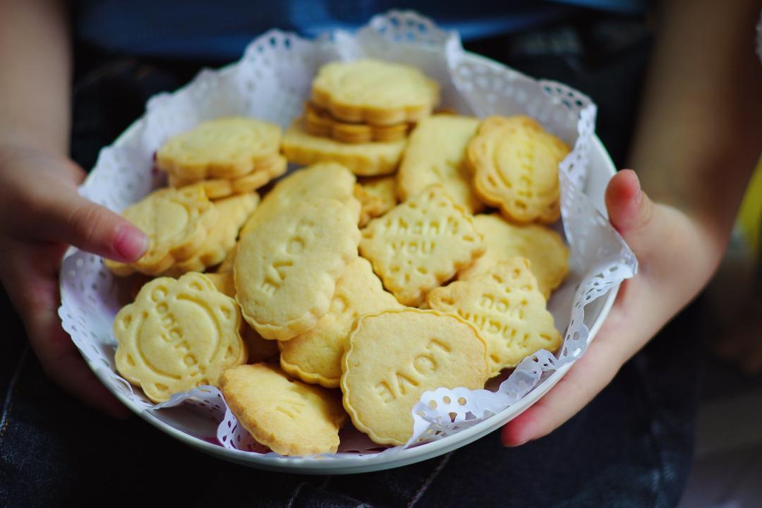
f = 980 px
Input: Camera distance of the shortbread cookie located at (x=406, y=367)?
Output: 0.344 m
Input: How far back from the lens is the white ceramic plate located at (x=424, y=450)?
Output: 0.325 m
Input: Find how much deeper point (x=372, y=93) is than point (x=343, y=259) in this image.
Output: 0.068 m
